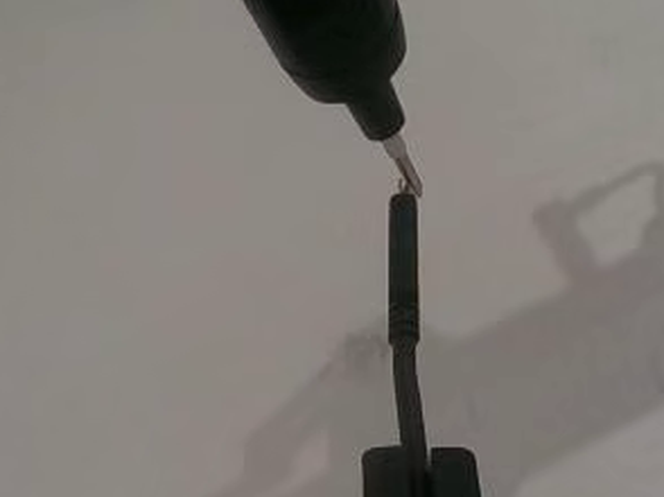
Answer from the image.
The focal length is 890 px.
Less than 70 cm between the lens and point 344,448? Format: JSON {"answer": true}
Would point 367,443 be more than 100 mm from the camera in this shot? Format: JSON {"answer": true}
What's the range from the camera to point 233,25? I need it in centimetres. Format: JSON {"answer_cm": 47.6}
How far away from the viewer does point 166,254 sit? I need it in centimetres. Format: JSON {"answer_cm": 39.6}
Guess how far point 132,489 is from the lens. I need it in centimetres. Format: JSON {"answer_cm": 32.5}
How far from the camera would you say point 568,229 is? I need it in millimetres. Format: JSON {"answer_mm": 299}
